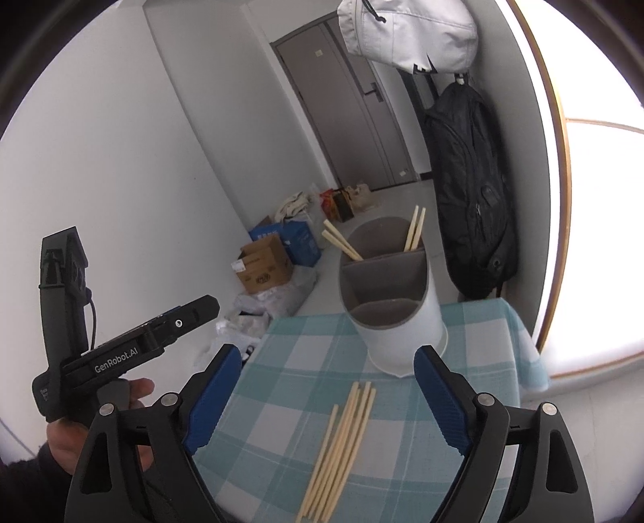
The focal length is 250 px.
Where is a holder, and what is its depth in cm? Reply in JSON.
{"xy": [402, 338], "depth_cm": 26.0}
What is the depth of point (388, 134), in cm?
210.6
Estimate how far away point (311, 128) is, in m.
2.267
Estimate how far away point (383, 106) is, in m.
1.928
